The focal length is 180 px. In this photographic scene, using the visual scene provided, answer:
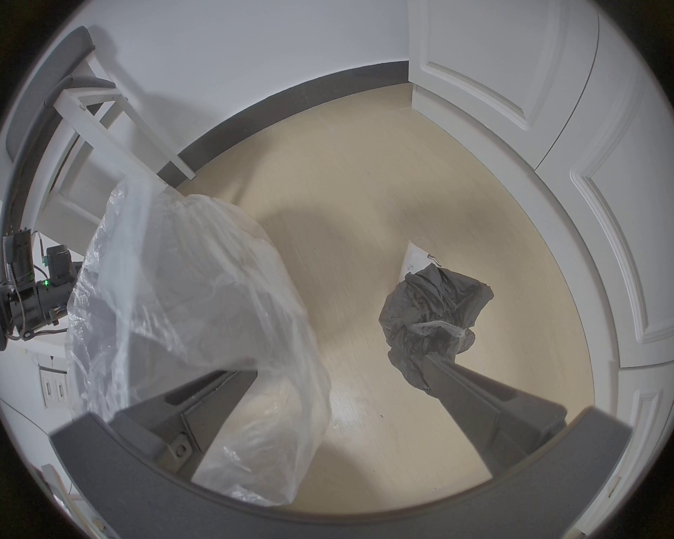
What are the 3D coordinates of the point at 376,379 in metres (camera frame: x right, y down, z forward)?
(0.055, 0.154, 0.229)

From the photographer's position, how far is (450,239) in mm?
273

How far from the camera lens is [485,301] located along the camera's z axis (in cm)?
10.3

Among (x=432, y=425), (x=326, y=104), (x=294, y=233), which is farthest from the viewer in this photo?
(x=326, y=104)

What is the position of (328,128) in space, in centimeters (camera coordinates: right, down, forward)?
(-2.4, -39.2, 42.7)

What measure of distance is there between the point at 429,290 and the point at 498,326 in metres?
0.22

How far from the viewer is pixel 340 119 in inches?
17.25

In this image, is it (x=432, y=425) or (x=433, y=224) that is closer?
(x=432, y=425)

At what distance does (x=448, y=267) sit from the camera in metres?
0.26

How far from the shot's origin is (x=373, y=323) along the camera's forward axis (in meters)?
0.26

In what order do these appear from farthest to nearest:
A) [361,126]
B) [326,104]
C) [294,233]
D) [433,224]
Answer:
[326,104], [361,126], [294,233], [433,224]

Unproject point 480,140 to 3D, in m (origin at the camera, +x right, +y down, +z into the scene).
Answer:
(0.310, -0.282, 0.275)

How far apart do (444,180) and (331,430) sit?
1.588 ft

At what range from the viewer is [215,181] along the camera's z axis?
0.45 metres

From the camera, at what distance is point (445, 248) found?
27.0cm

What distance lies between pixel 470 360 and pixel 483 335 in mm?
43

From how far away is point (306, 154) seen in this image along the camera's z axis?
400 millimetres

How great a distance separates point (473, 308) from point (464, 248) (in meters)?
0.21

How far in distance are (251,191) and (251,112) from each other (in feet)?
1.06

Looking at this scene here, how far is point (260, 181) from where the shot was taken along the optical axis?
0.40m

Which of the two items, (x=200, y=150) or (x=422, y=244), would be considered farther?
(x=200, y=150)

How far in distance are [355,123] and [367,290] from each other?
459 millimetres

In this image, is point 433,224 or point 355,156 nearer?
point 433,224
